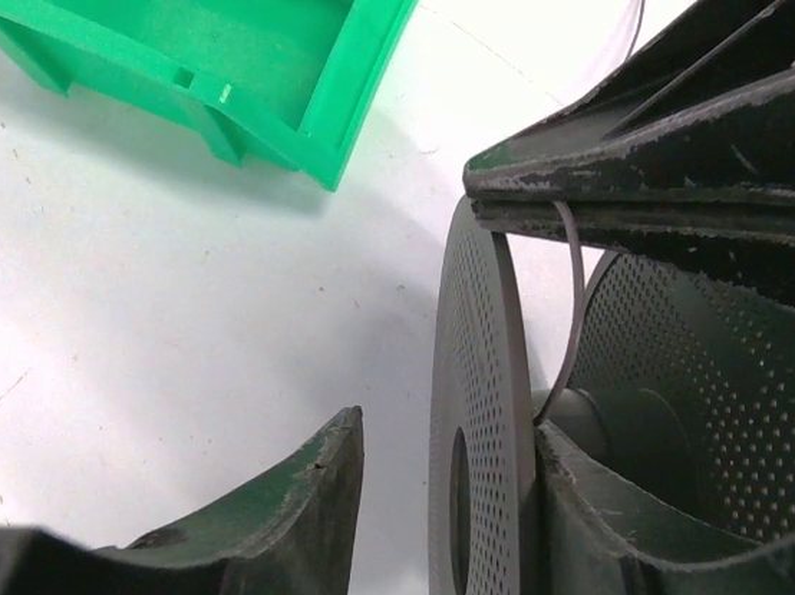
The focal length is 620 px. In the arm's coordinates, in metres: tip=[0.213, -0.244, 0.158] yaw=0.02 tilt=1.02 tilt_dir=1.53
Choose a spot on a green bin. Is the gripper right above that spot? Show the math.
Green bin: at (257, 70)
Where the gripper would land: (414, 428)
Offset right in the picture ~ -0.078 m
Offset up in the picture ~ 0.177 m
Picture right, in the arm's axes = (cos(yaw), sin(yaw)) = (cos(0.02), sin(0.02)) = (1.000, 0.020)
Picture up, in the arm's axes = (-sin(yaw), cos(yaw)) = (-0.020, 1.000)
Move = offset right * picture right + offset up * picture up = -0.078 * (1.000, 0.020) + 0.177 * (-0.020, 1.000) = (-0.082, 0.175) m
Target = tip + move = (0.213, -0.244) + (-0.082, 0.175) = (0.131, -0.069) m
Length of the move = sqrt((-0.082)**2 + 0.175**2) = 0.193 m
Lined up (within 0.02 m)? 0.193 >= 0.02, so no
